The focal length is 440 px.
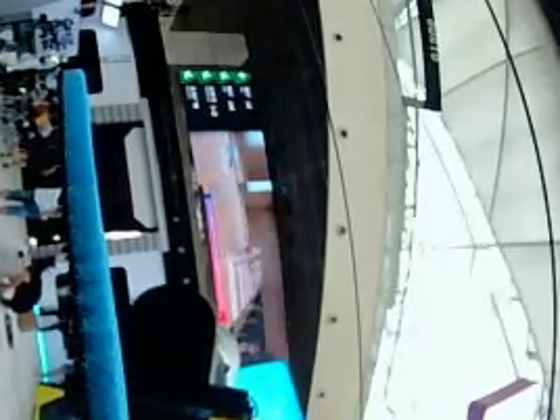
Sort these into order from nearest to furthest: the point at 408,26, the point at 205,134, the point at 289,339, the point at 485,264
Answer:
the point at 485,264, the point at 408,26, the point at 289,339, the point at 205,134

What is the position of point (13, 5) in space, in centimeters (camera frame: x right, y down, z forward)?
(-370.4, -348.2, 552.5)

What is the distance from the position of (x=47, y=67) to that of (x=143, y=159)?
231.2cm

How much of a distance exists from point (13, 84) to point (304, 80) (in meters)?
4.510

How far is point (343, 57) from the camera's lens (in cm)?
598.6

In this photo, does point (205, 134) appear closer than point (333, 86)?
No

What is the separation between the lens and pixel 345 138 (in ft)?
19.786

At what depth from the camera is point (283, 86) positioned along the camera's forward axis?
7.023m

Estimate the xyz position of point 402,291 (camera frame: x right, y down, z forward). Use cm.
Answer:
(170.7, 100.1, 584.9)

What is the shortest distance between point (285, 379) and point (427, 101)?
17.418 ft

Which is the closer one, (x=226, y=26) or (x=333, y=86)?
(x=333, y=86)

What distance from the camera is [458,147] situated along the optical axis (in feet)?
19.164

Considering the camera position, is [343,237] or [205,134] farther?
[205,134]

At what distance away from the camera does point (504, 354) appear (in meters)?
4.439

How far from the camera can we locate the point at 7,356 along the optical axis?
14.104 ft

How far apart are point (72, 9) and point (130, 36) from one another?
1376 mm

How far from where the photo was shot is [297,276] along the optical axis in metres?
6.666

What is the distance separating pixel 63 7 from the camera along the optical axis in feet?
20.251

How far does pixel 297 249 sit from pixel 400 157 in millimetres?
2075

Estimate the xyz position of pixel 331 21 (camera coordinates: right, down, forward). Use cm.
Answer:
(90.1, -266.5, 593.5)

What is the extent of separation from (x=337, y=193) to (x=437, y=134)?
1.691 metres

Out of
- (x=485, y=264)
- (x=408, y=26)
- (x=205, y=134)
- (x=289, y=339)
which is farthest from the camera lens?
(x=205, y=134)

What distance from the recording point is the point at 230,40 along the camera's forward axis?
7.707m
